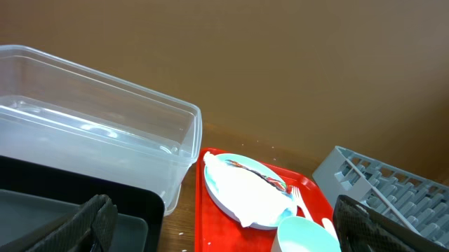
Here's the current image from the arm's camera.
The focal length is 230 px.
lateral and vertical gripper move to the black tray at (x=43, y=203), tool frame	Left by 21 centimetres; down by 12 centimetres.
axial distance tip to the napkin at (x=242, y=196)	21 centimetres.
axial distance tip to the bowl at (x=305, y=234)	17 centimetres.
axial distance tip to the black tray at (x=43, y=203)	12 centimetres.
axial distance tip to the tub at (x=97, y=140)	14 centimetres.
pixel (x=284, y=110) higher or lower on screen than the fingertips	Higher.
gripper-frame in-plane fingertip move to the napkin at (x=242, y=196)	Right by 3 centimetres; down by 19 centimetres.
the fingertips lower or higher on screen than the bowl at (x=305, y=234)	Higher.
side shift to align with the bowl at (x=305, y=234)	Right by 12 centimetres.
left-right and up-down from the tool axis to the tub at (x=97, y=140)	Left by 14 centimetres; down by 5 centimetres.
